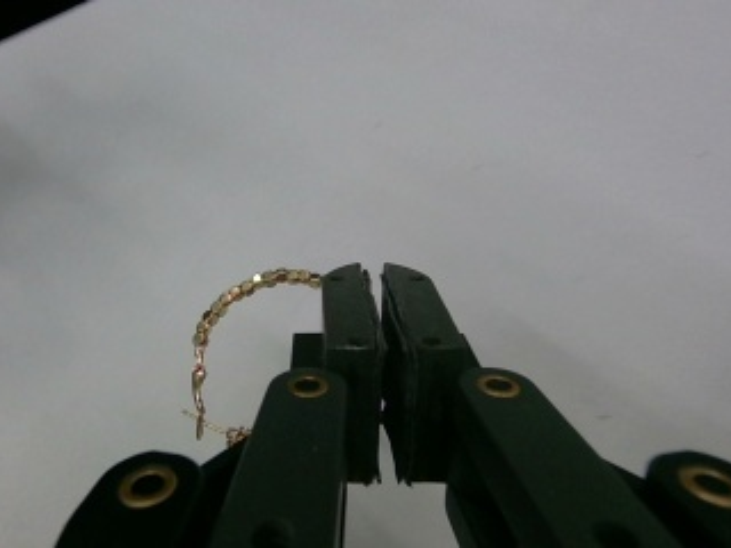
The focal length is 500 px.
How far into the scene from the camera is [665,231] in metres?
0.175

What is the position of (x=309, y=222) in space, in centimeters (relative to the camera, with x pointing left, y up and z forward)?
(2.1, 1.9, 18.7)

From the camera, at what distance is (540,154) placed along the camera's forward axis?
0.657ft

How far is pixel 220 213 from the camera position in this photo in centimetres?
19.2

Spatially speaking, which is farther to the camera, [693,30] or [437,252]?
[693,30]

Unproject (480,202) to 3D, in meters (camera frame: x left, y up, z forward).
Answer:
(-0.042, 0.027, 0.188)

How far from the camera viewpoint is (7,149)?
8.92 inches

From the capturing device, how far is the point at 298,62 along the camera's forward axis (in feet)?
0.826

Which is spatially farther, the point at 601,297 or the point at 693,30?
the point at 693,30

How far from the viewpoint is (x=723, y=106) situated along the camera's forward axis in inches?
8.27

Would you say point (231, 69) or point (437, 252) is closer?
point (437, 252)

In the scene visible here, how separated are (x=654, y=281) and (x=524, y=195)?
0.170ft

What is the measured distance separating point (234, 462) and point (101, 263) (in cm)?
14.7

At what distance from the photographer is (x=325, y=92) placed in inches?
9.25

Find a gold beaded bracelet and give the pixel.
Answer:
(218,307)

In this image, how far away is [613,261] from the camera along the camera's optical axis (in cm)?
16.8

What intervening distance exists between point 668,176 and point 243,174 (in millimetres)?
162

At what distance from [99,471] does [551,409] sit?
12.7 cm
